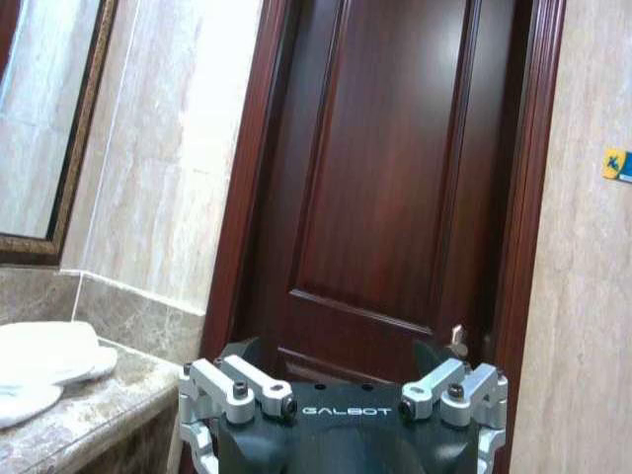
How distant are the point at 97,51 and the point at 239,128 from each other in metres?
0.384

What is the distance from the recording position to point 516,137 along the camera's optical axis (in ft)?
2.882

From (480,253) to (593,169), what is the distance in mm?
317

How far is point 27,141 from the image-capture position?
948 mm

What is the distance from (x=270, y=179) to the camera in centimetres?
99.2

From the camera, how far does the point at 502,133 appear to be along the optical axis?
0.948 metres

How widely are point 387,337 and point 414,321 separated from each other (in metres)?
0.085

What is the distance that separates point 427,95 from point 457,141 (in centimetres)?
14.3

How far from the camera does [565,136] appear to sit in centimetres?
85.3

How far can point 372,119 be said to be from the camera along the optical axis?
3.263 feet

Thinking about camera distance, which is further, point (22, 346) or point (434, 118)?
point (434, 118)

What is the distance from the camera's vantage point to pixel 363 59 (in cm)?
101.3

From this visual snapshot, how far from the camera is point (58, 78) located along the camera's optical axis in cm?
96.6

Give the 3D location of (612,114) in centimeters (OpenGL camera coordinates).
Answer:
(77.0, 24.9, -84.9)

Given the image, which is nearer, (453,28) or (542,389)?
(542,389)

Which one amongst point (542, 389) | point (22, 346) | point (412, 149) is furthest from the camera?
point (412, 149)

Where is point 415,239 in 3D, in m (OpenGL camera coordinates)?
(0.279, 0.001, -0.956)

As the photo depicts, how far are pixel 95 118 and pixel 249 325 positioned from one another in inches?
24.13

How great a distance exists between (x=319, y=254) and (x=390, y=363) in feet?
1.043

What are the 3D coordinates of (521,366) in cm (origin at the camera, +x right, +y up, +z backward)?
(51.0, -24.3, -81.4)

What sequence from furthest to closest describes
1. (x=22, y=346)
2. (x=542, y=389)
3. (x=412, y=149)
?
1. (x=412, y=149)
2. (x=542, y=389)
3. (x=22, y=346)

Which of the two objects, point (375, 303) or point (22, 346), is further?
point (375, 303)

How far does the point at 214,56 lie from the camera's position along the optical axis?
0.954 meters
